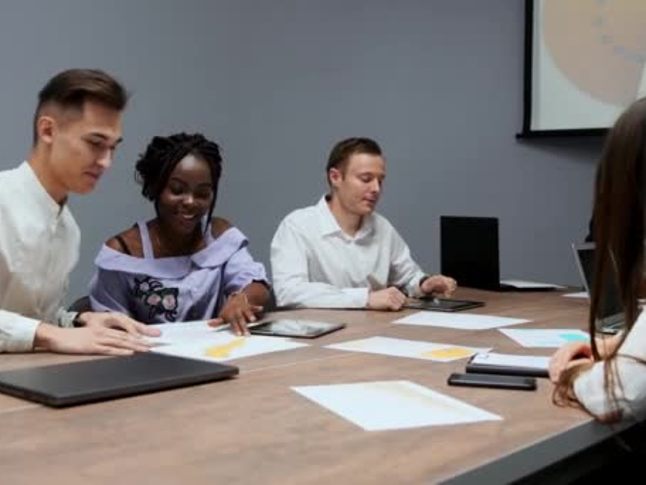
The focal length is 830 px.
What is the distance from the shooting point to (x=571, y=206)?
3.63 m

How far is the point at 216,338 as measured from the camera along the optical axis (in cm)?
191

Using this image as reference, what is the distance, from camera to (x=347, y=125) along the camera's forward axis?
4.04 meters

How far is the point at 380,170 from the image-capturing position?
9.78ft

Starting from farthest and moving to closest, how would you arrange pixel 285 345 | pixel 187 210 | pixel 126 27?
pixel 126 27, pixel 187 210, pixel 285 345

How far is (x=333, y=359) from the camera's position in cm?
167

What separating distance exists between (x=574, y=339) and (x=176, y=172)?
4.05 ft

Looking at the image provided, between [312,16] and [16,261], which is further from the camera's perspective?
[312,16]

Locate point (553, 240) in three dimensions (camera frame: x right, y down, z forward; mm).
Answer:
(1019, -9, 3681)

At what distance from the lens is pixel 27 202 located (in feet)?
6.32

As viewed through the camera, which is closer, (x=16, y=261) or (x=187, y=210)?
(x=16, y=261)

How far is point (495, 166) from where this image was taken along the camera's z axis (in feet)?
12.4

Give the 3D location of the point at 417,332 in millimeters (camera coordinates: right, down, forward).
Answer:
(232, 221, 2042)

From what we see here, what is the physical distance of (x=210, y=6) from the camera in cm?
387

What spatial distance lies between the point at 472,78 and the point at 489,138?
285 mm

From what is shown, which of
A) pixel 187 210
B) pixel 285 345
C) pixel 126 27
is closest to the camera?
pixel 285 345

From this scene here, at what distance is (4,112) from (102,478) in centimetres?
257

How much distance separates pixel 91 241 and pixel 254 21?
4.46 ft

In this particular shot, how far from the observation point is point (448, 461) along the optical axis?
0.98 m

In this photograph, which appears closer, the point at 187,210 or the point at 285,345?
the point at 285,345

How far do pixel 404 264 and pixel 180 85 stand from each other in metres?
1.39

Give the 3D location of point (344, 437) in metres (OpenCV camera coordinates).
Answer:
(0.03, 0.25, 1.08)

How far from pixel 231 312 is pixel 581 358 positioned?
907 millimetres
